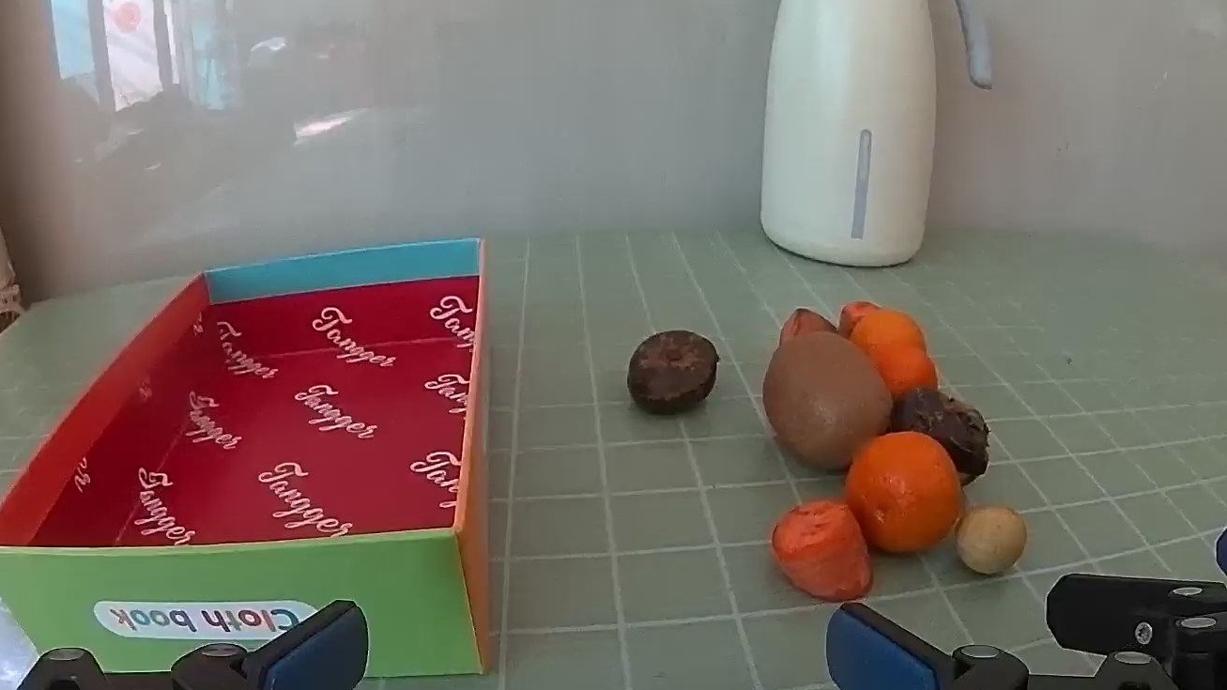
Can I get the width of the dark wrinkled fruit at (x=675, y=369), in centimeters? ~4.0 cm
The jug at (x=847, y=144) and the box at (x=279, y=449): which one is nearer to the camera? the box
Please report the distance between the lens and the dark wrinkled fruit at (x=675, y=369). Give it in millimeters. ~310 mm
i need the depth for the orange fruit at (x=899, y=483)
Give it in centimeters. ~21.8 cm
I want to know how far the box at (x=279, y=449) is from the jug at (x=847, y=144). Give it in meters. ~0.395 m
